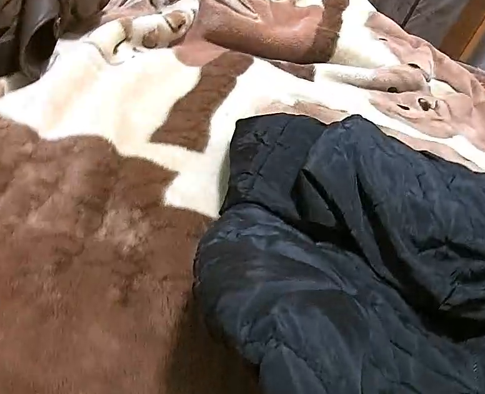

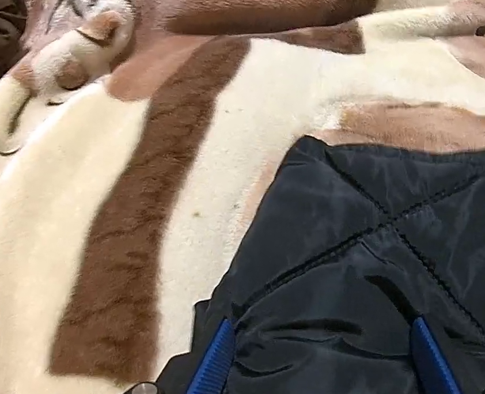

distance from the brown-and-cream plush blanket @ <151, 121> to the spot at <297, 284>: 0.200 m
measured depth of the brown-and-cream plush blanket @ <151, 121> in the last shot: 0.274 m
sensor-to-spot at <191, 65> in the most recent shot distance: 0.327 m
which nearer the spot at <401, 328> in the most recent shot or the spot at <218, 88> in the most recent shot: the spot at <401, 328> in the most recent shot
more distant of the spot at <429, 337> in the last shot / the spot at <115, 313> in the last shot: the spot at <115, 313> in the last shot
